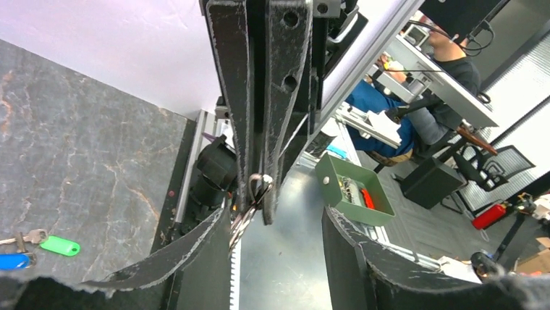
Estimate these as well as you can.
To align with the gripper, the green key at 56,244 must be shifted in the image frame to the right.
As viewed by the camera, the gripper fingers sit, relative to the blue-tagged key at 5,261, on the right.
